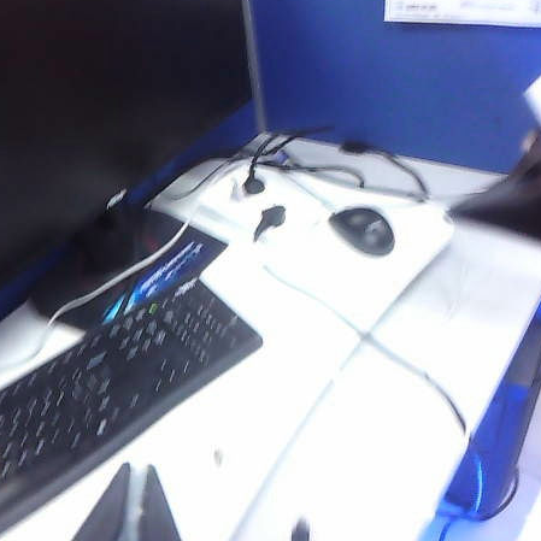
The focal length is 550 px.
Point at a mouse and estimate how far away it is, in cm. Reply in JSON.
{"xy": [362, 230], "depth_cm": 72.9}
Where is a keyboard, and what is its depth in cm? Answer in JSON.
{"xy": [60, 407], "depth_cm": 60.6}
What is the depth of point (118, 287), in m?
0.757
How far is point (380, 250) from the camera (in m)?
0.715
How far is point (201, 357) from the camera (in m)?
0.634
